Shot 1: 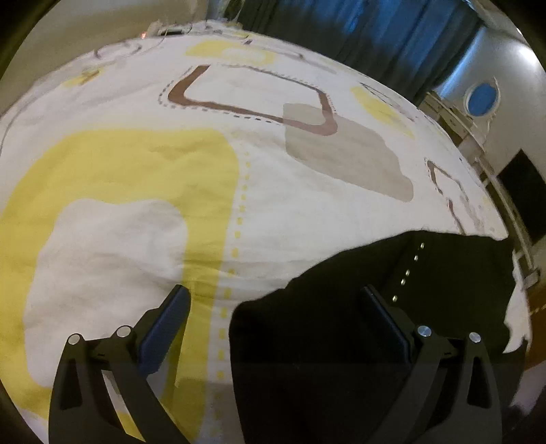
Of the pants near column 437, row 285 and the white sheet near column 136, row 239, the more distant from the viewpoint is the pants.
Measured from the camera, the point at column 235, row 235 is five inches away.
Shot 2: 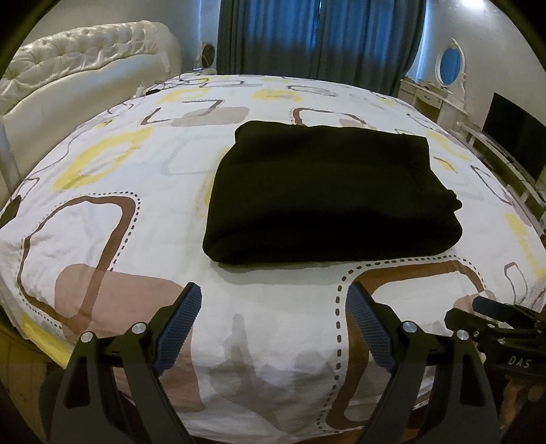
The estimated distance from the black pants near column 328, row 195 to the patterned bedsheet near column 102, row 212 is twelve inches.
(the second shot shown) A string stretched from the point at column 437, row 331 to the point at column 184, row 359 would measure ten inches.
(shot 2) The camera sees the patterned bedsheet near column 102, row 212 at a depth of nine inches.
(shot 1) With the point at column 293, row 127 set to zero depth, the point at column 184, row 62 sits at two inches.
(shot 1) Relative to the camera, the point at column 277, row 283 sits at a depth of five inches.
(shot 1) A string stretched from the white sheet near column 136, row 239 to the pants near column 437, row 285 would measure ten inches.
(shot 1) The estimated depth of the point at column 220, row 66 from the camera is twelve inches.
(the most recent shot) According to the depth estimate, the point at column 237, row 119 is nineteen inches from the camera.
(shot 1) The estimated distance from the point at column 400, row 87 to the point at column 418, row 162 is one hundred seventeen inches.
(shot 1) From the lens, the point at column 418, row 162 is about fourteen inches away.
